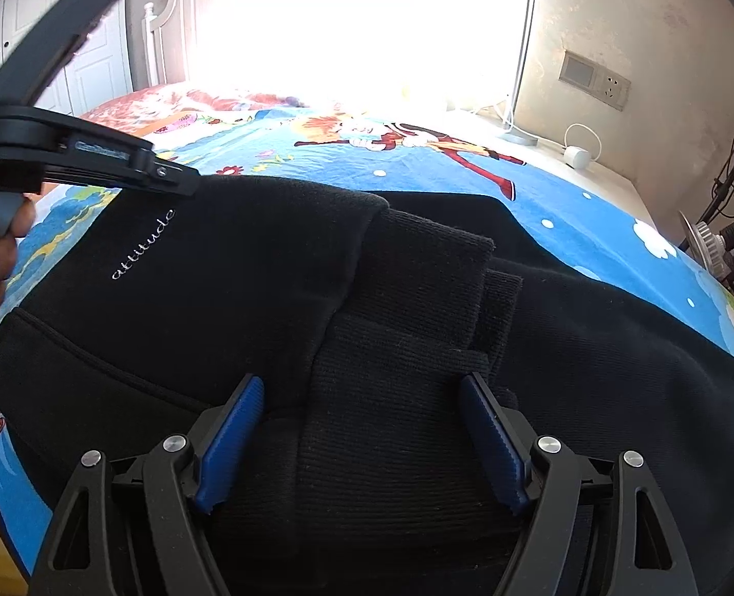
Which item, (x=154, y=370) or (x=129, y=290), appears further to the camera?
(x=129, y=290)

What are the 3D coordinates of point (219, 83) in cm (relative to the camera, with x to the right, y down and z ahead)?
(-46.7, -68.6, 75.8)

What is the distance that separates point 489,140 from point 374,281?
0.533m

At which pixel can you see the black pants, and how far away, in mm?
(238,281), 137 mm

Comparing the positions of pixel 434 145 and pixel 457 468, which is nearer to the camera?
pixel 457 468

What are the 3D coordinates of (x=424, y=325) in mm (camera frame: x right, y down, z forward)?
(23, 11, 124)

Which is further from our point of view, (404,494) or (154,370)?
(154,370)

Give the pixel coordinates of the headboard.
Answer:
[171,39]

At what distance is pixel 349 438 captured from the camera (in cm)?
9.9

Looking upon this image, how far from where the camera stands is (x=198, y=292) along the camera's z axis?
5.31 inches

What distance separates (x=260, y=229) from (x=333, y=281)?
0.048 meters

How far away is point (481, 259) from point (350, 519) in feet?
0.382

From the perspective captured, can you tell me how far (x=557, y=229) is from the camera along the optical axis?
0.837 feet

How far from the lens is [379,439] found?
0.100m

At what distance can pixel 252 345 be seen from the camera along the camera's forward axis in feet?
0.397

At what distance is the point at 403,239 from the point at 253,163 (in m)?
0.251

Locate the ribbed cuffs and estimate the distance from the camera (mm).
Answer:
[402,399], 109 mm

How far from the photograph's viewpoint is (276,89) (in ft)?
1.876

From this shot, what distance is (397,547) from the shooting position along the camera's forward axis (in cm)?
7.7

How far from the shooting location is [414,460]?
0.096 m
